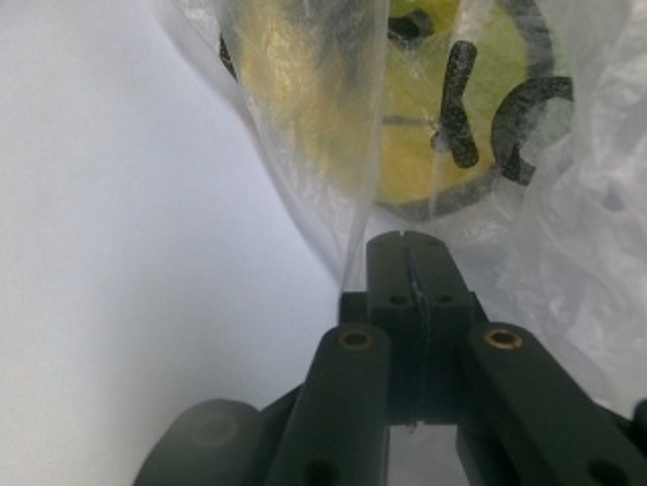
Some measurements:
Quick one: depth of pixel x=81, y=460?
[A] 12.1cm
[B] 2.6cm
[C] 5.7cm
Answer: [A] 12.1cm
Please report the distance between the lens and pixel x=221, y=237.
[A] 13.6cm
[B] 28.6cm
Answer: [A] 13.6cm
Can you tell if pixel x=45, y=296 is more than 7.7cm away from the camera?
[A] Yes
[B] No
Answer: [A] Yes
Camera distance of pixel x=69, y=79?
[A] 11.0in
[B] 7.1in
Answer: [B] 7.1in
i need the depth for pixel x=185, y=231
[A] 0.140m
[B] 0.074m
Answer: [A] 0.140m
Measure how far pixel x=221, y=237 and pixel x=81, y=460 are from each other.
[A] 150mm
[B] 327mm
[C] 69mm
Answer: [C] 69mm
